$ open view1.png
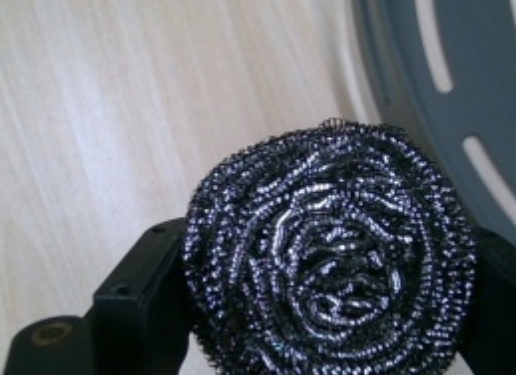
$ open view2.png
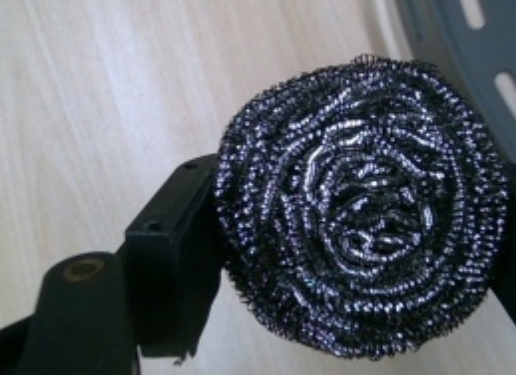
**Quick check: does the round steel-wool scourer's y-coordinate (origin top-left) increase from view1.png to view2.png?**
no

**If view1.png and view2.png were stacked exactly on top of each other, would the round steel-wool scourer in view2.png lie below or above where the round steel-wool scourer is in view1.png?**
above

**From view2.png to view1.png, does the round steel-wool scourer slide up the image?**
no

